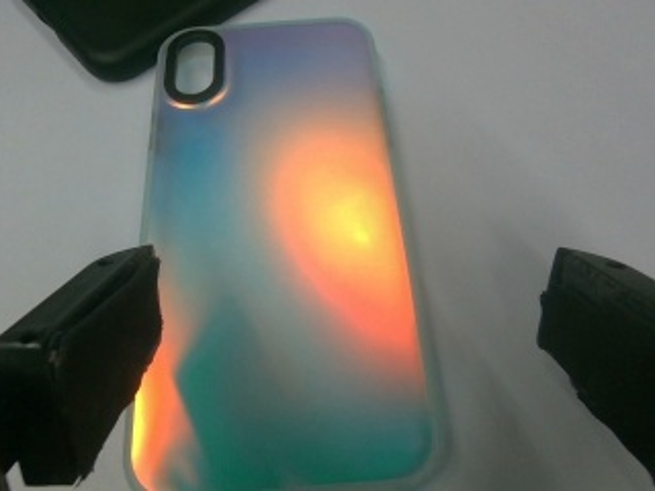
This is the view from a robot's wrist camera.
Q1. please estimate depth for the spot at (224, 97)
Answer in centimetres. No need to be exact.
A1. Maybe 14 centimetres.

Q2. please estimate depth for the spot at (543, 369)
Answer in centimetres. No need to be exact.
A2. Maybe 12 centimetres.

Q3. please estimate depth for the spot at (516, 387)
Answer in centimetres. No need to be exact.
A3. Maybe 12 centimetres.

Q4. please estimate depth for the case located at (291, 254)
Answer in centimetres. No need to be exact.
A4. Maybe 12 centimetres.

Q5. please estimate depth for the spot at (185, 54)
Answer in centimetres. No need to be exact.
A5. Maybe 15 centimetres.

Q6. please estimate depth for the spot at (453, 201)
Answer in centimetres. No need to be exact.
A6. Maybe 14 centimetres.

